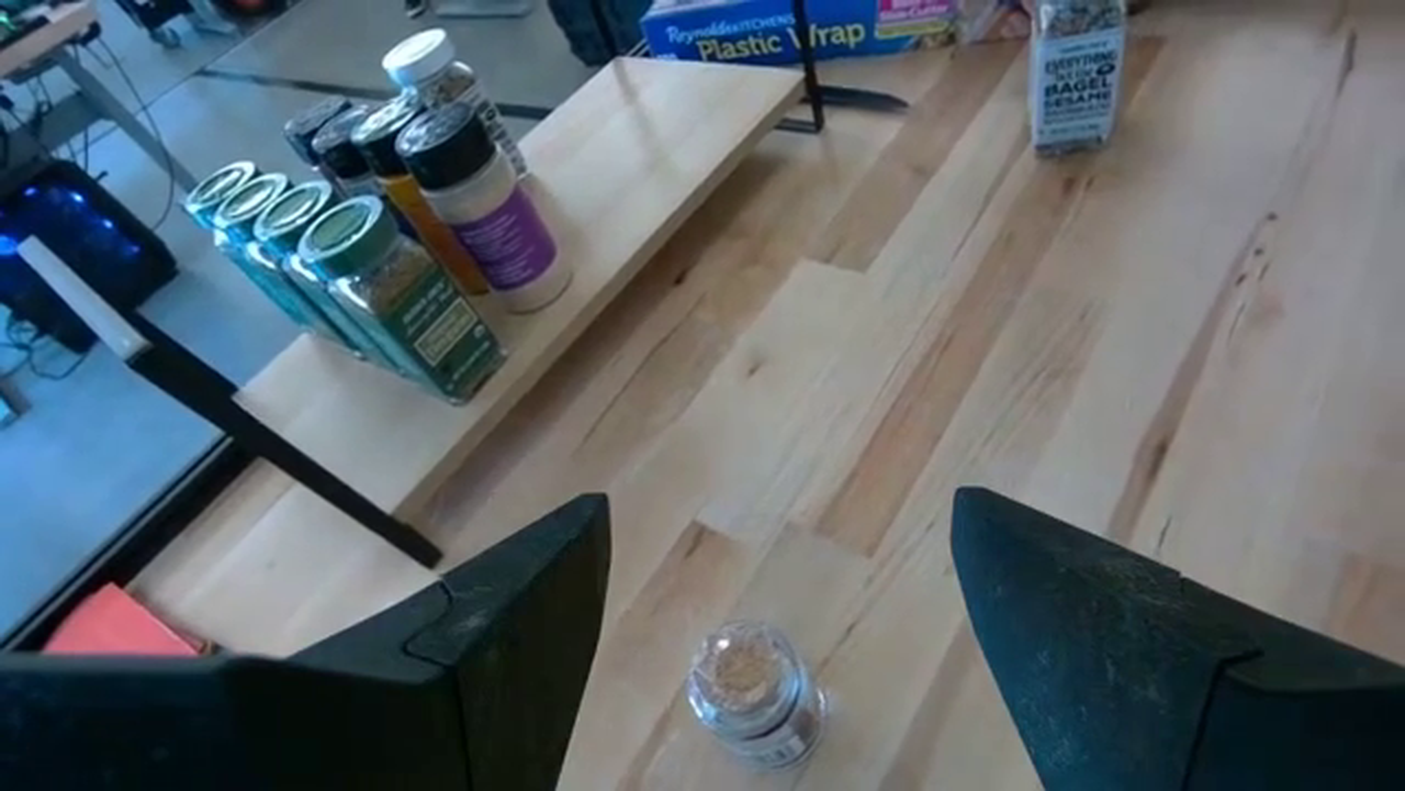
**Question:** Of the two sideways gaps around the spice jar located at [446, 150], is the gap to the left border the smaller one?
**Answer:** yes

**Question:** If the white lid were slid sideways to the nearer side edge of the photo, which edge would it reach, left or right?
**Answer:** left

**Question:** Scanning the photo from top to bottom, which of the white lid or the small jar located at [387, 282] would you reach first?
**Answer:** the white lid

